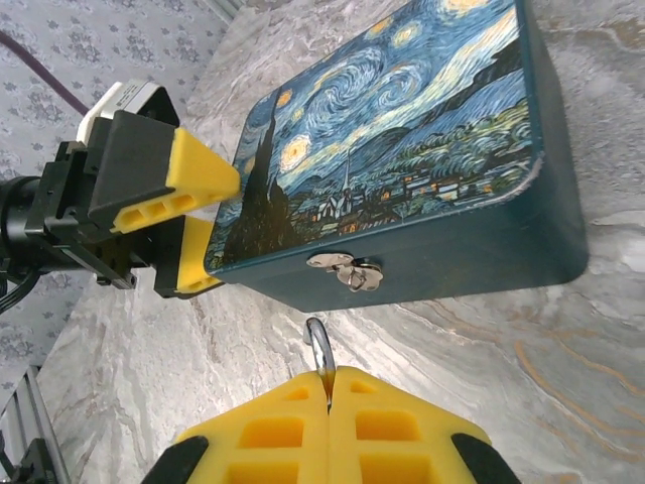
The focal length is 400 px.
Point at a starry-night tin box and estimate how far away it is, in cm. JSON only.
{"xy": [406, 168], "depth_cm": 14.3}
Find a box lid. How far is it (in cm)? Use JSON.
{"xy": [406, 128], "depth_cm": 15.2}
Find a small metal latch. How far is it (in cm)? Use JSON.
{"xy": [361, 276], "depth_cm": 17.7}
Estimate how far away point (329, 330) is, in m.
0.237
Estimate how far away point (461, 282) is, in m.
0.174
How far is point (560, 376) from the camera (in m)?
0.147
